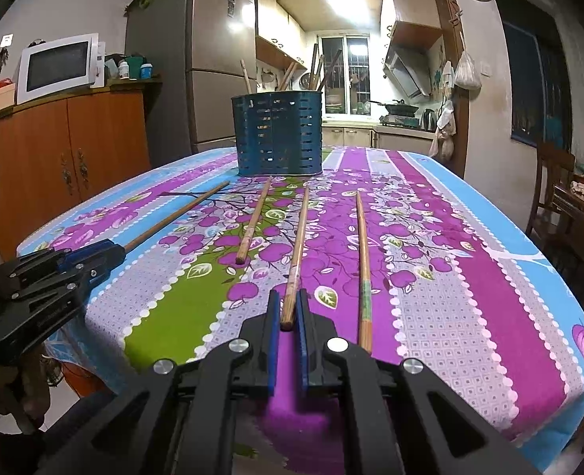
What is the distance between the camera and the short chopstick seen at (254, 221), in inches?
8.9
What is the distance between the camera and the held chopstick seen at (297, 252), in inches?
6.8
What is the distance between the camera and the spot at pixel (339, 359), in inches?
2.8
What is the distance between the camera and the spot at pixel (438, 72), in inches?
54.8
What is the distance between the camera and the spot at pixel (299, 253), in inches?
6.8
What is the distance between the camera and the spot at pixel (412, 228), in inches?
8.3
